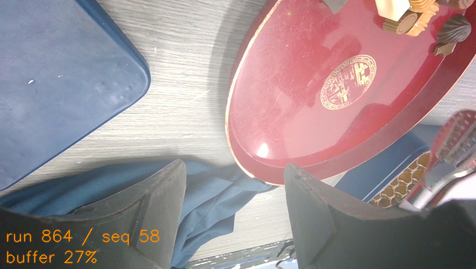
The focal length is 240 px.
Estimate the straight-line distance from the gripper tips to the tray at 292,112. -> 14.6 cm
